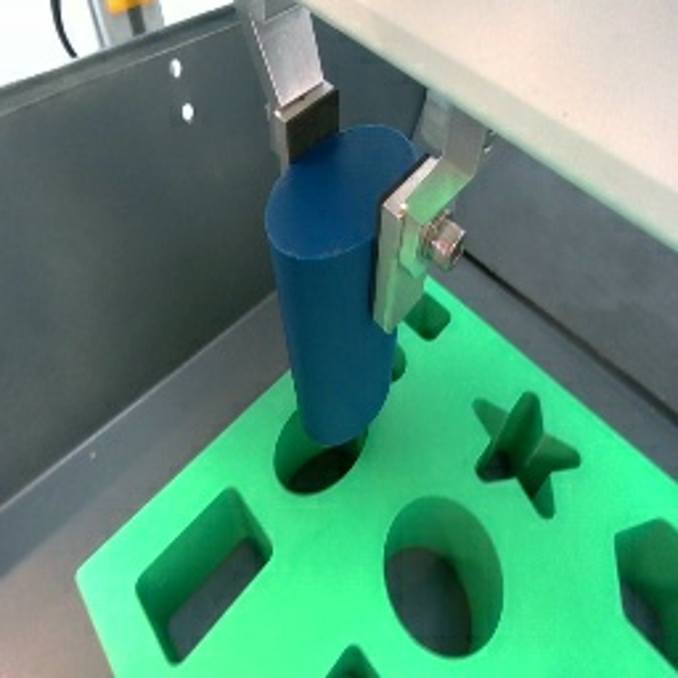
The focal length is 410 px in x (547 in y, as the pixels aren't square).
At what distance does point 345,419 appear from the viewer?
17.0 cm

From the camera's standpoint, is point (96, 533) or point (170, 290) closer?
point (96, 533)

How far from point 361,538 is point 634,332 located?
0.787 feet

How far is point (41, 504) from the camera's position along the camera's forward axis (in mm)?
243

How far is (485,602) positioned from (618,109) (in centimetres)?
18.6

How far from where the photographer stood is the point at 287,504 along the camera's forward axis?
19.6 cm

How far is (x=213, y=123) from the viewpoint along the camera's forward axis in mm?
265

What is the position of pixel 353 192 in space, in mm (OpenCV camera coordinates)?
(7, -33, 125)

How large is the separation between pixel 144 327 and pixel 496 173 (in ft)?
0.953

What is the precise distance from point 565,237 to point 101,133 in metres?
0.323

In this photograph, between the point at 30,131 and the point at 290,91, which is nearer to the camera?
the point at 290,91

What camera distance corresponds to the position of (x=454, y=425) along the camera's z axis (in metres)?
0.219

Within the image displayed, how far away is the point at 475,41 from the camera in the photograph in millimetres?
70

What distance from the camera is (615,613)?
174 mm

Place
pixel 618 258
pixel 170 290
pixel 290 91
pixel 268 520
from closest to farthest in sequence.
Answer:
pixel 290 91, pixel 268 520, pixel 170 290, pixel 618 258

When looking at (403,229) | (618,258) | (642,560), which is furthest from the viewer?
(618,258)

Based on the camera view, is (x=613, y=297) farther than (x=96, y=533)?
Yes

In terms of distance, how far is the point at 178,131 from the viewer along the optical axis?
0.826 ft

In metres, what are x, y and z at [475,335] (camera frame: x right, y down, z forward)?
(0.088, -0.002, 0.252)

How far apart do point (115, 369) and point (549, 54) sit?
27.1 cm

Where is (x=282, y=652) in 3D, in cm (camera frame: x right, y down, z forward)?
(-2.0, 9.5, 16.5)

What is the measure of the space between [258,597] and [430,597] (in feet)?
0.326

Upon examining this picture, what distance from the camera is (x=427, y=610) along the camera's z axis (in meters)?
0.219
